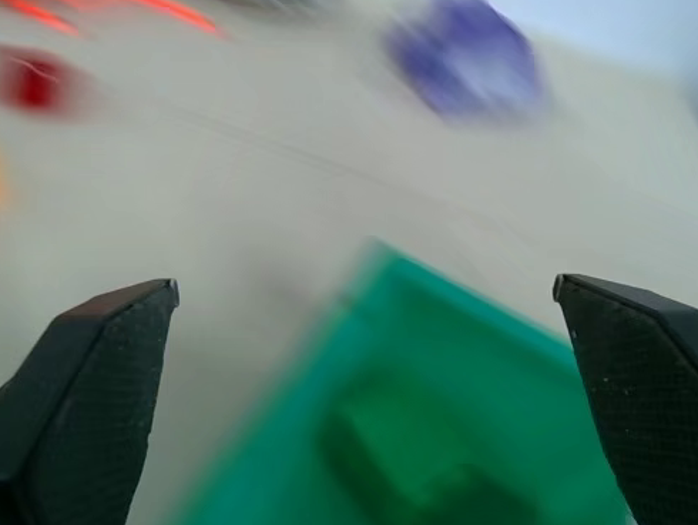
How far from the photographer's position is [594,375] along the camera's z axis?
0.298 feet

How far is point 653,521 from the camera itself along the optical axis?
0.075 metres

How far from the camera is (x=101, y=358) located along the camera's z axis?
0.232 ft

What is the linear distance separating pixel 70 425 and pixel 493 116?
0.439 metres

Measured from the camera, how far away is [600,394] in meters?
0.089

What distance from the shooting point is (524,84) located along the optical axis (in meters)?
0.457

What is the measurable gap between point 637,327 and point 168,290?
0.075 meters

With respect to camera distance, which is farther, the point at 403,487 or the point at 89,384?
the point at 403,487

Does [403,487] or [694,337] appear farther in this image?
[403,487]

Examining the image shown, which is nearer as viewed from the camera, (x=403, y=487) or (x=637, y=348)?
(x=637, y=348)

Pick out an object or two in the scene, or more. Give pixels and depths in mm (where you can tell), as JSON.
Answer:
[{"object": "teal bin", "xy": [254, 517]}, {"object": "green block", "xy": [395, 464], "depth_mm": 194}]

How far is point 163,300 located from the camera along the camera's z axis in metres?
0.096

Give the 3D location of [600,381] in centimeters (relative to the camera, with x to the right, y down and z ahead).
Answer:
(4.0, 1.9, 8.9)

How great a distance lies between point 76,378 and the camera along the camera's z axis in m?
0.064

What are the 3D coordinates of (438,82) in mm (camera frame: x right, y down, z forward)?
(71, -145, 452)

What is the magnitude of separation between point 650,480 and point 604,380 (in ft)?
0.054

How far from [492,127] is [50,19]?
0.328 meters

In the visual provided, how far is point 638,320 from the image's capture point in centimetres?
7.8
